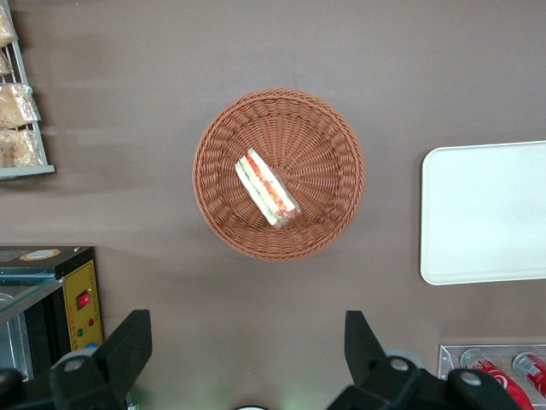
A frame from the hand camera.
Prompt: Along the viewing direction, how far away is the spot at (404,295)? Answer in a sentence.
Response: Looking through the camera, the spot at (404,295) is about 655 millimetres away.

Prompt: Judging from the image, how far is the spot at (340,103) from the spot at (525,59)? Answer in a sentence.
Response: distance from the spot at (340,103) to the spot at (525,59) is roughly 327 millimetres

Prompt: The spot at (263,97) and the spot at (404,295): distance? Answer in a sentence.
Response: The spot at (404,295) lies at a distance from the spot at (263,97) of about 464 millimetres.

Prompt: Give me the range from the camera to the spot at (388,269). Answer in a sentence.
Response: The spot at (388,269) lies at roughly 646 millimetres from the camera.

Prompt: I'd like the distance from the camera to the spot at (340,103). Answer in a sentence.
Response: The distance from the camera to the spot at (340,103) is 589 millimetres.

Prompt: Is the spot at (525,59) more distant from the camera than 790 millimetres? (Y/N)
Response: N

